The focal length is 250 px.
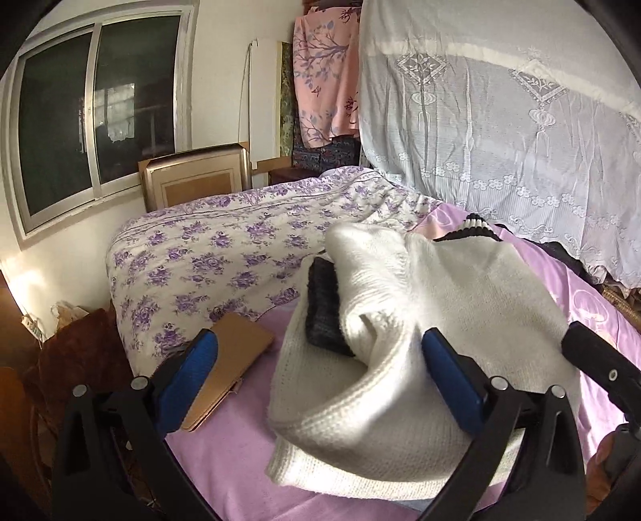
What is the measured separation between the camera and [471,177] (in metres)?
0.713

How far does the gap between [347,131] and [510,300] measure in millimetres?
1198

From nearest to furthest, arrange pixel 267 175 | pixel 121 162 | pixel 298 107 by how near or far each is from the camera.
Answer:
pixel 121 162, pixel 298 107, pixel 267 175

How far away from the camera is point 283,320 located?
1.107 ft

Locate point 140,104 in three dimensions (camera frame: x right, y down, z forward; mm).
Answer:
(-965, -864, 868)

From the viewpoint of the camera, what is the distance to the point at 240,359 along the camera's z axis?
26.1cm

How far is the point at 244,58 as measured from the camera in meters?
1.026

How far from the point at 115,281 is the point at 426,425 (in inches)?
23.96

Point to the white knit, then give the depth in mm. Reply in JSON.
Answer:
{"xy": [420, 340], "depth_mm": 107}

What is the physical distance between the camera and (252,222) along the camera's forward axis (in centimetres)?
60.6

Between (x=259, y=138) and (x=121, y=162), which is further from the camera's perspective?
(x=259, y=138)

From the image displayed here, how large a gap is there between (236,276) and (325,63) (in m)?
1.308

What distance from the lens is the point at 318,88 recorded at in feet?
3.784

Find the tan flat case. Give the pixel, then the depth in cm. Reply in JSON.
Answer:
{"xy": [228, 368], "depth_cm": 24.8}

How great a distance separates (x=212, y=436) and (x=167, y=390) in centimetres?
19.1

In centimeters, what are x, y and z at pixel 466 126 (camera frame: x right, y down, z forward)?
(51.3, -47.1, 63.8)

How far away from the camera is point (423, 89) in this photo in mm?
671

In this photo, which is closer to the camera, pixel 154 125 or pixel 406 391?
pixel 406 391

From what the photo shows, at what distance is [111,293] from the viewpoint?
0.426 m
